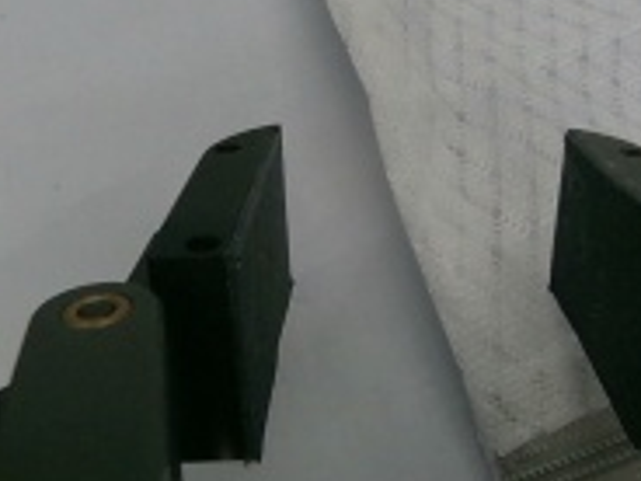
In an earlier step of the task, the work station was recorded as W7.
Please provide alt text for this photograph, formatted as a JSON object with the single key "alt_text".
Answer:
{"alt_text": "Two dark gripper fingers above a pale surface, with a whitish textured fabric item on the right"}
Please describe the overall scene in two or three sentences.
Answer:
The view looks down past two dark gripper fingers, one on the left and one at the right edge, towards a plain, pale surface. On the right lies a whitish, textured fabric item with a greyish ribbed strip near the bottom of the view. The gripper is open, and nothing is held between its fingers.
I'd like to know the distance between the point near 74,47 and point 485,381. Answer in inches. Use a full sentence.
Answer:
The vector from the point near 74,47 to point 485,381 has a length of 3.9 inches.
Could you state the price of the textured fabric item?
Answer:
The photo cannot show its price.
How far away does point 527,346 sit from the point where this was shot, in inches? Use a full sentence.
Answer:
From the viewpoint of this photo, point 527,346 is 4.4 inches away.
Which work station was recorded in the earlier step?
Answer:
The work station recorded was W7.
